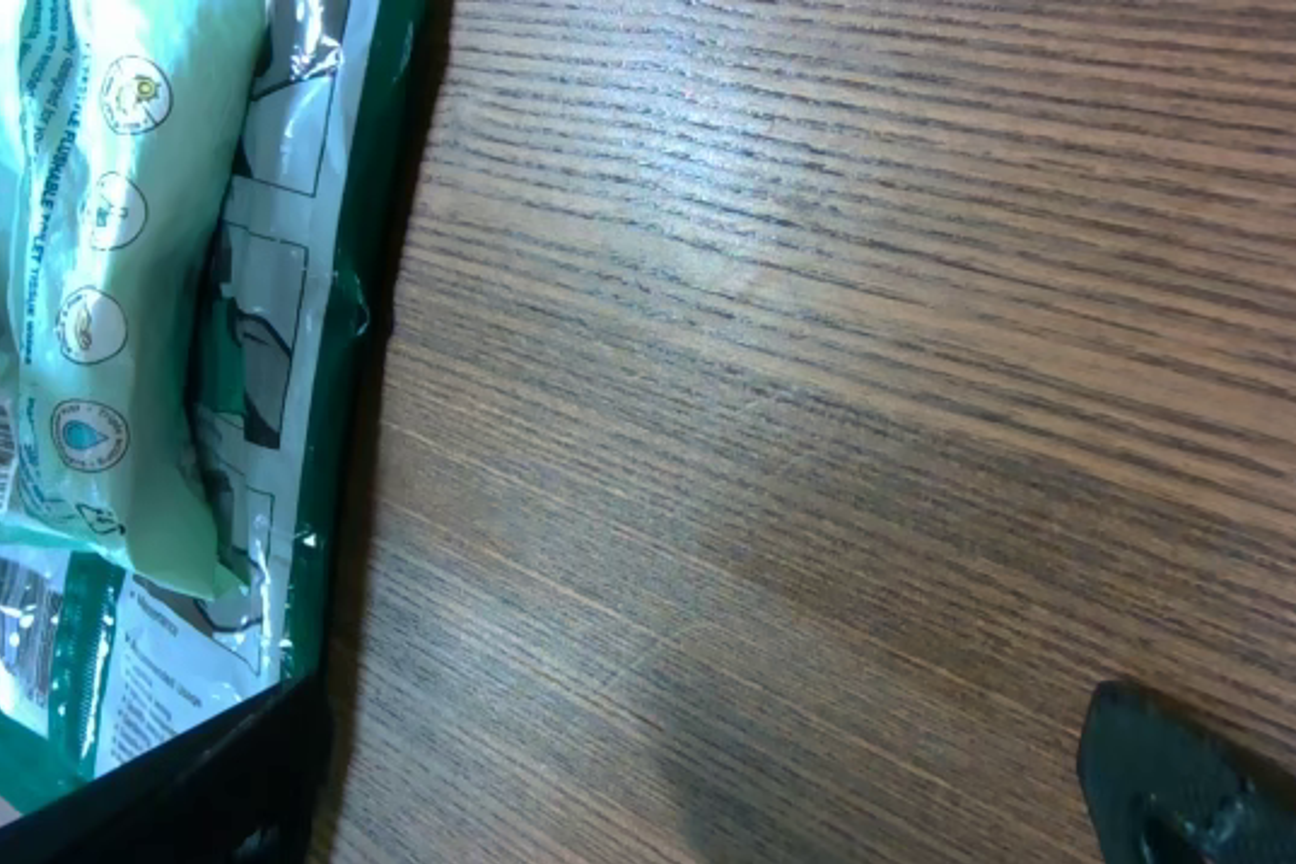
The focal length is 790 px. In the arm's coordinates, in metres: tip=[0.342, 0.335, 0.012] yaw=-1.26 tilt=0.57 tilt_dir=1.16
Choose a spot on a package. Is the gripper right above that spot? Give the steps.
Package: pixel (100, 131)
Spot straight below the gripper: (778, 656)
Offset right in the image ~ -0.105 m
Offset up in the image ~ 0.082 m
Image right, in the arm's axes = (cos(yaw), sin(yaw)) = (cos(-1.26), sin(-1.26)) = (0.306, -0.952)
Image up, in the arm's axes = (-sin(yaw), cos(yaw)) = (0.952, 0.306)
Move = offset right * image right + offset up * image up = -0.105 * (0.306, -0.952) + 0.082 * (0.952, 0.306) = (0.046, 0.125) m
New position = tip + move = (0.342, 0.335) + (0.046, 0.125) = (0.388, 0.460) m
Length of the move = sqrt(0.046**2 + 0.125**2) = 0.133 m
Lined up (within 0.02 m)? 0.133 >= 0.02, so no
